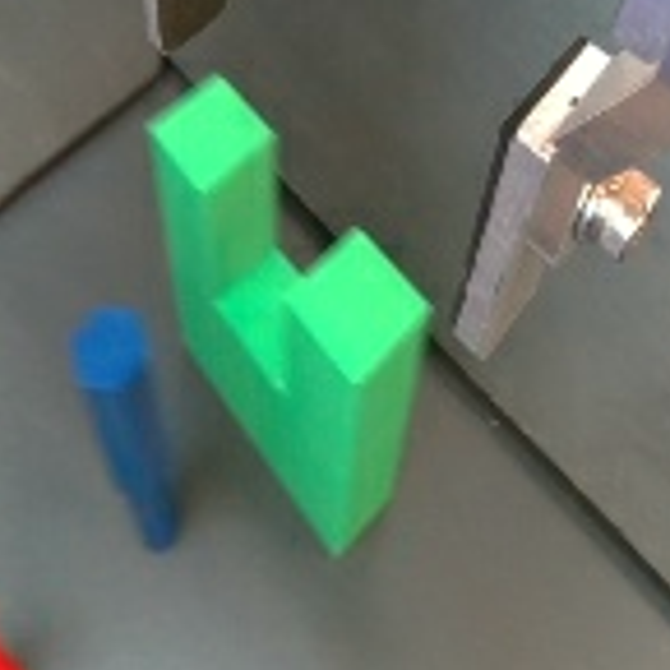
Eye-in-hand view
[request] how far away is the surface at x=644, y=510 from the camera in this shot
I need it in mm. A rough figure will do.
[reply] The camera is separated from the surface at x=644, y=510 by 281 millimeters.
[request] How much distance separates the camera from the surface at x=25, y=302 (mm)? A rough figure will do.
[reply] The estimated depth of the surface at x=25, y=302 from the camera is 324 millimeters.
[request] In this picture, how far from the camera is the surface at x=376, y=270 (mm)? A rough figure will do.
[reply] Along the camera's viewing axis, the surface at x=376, y=270 is 216 millimeters out.
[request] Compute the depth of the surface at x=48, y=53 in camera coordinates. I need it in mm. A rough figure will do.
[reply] Along the camera's viewing axis, the surface at x=48, y=53 is 348 millimeters out.
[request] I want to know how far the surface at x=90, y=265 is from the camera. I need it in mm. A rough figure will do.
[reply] In this image, the depth of the surface at x=90, y=265 is roughly 335 millimeters.
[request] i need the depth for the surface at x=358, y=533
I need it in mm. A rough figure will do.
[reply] Relative to the camera, the surface at x=358, y=533 sits at a depth of 288 millimeters.
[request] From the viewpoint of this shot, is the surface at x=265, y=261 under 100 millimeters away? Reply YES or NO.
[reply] NO
